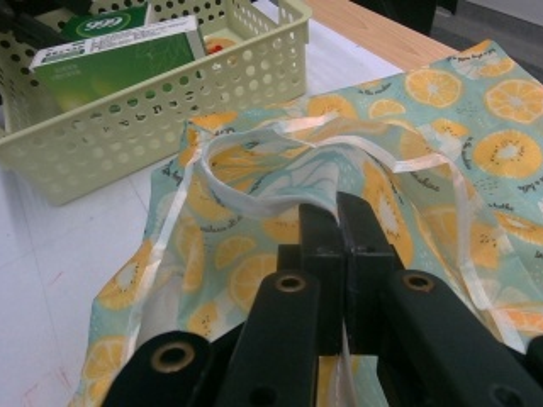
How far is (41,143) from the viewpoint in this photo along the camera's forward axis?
292mm

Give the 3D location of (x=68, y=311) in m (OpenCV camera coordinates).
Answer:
(-0.146, 0.078, 0.278)

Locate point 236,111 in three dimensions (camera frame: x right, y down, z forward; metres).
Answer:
(-0.033, -0.090, 0.362)

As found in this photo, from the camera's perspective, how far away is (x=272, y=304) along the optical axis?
0.066 m

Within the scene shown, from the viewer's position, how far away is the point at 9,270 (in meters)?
0.310

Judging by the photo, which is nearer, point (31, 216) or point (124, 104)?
point (124, 104)

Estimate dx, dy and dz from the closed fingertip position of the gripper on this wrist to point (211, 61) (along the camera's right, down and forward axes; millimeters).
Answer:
(-66, -124, 199)

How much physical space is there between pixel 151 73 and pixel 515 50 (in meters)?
1.669

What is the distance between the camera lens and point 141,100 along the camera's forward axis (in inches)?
12.05

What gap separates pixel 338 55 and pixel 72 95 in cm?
28.3

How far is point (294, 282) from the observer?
0.074 metres

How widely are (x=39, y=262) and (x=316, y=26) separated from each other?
1.340 ft

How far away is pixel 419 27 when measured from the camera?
132.9 cm

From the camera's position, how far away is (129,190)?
344 mm

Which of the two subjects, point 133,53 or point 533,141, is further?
point 133,53

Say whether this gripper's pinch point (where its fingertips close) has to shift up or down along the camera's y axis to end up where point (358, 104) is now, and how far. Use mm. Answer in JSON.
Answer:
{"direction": "up", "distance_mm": 97}

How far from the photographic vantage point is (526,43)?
1.465m

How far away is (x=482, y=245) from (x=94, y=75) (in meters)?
0.331

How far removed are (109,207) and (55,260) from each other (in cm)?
5.9

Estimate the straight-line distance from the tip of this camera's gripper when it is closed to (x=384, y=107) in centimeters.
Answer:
25.1

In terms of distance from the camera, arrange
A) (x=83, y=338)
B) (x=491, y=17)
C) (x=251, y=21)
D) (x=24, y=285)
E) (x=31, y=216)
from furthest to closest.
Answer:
(x=491, y=17)
(x=251, y=21)
(x=31, y=216)
(x=24, y=285)
(x=83, y=338)

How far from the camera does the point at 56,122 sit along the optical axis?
0.936 feet

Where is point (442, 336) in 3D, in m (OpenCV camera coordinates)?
(0.027, 0.021, 0.055)

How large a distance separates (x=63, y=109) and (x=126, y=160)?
7.0cm

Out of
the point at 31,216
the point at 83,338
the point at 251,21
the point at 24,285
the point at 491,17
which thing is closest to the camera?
the point at 83,338

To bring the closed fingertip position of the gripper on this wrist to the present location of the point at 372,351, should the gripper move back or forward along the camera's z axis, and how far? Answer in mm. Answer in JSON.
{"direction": "back", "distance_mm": 34}

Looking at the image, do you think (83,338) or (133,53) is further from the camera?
(133,53)
